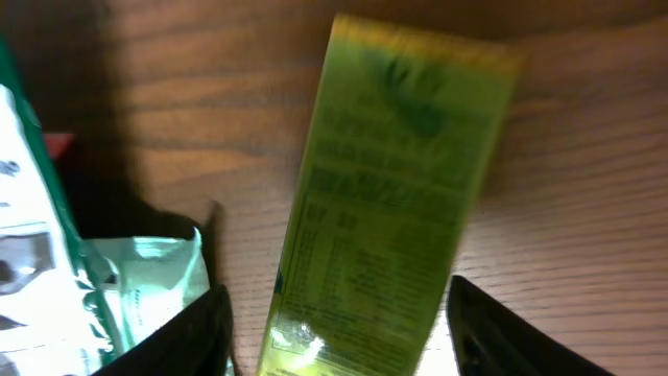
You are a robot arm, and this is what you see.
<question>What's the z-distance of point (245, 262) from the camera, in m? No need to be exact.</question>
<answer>0.15</answer>
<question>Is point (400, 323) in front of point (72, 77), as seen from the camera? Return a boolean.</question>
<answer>True</answer>
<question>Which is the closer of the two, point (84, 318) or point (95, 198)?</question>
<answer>point (84, 318)</answer>
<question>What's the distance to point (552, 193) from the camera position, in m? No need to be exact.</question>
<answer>0.12</answer>
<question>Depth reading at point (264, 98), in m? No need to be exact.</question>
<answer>0.13</answer>
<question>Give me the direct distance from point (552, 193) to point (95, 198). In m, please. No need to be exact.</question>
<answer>0.20</answer>
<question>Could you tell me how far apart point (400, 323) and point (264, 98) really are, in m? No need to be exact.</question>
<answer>0.10</answer>
